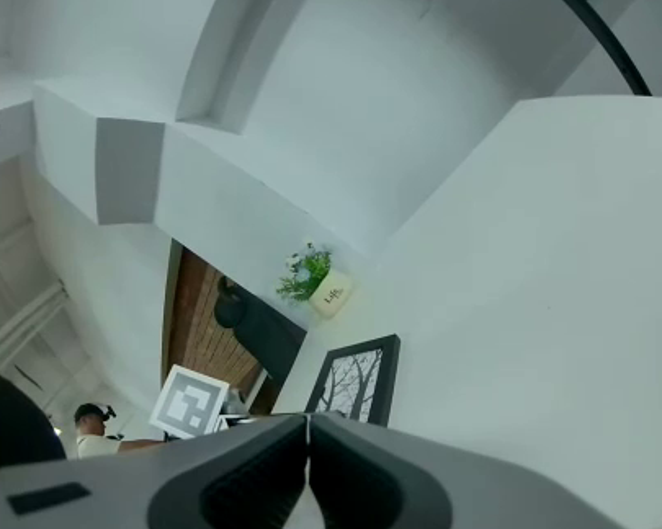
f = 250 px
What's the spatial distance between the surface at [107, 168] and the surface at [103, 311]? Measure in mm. 1739 mm
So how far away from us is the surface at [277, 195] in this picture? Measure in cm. 65.1 cm
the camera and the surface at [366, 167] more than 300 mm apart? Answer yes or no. yes
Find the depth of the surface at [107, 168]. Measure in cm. 58.9 cm
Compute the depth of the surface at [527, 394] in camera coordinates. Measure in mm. 117 mm
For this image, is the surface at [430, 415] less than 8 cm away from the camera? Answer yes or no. no
